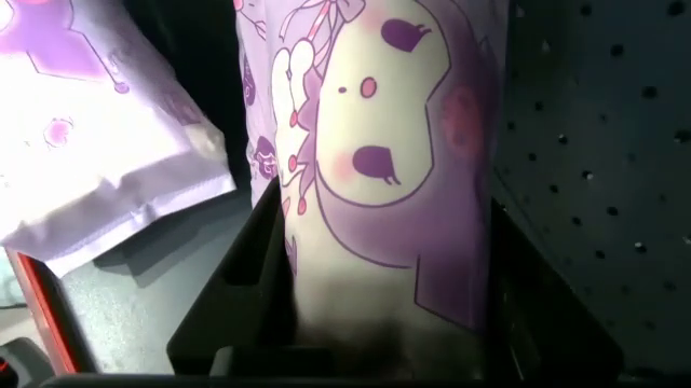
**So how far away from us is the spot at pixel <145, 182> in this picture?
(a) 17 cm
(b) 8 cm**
(a) 17 cm

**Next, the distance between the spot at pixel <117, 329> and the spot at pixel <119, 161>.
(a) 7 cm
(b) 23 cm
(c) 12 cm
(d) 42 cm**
(c) 12 cm

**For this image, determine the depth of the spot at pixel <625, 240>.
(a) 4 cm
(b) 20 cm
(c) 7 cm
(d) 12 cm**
(b) 20 cm

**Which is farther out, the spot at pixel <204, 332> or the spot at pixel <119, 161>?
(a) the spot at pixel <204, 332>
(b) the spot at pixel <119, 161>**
(b) the spot at pixel <119, 161>

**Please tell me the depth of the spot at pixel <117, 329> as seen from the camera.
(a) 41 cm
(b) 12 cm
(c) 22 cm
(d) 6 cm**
(c) 22 cm

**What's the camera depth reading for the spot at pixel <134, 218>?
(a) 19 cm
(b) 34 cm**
(a) 19 cm

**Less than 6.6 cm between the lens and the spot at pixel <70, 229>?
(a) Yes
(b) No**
(b) No

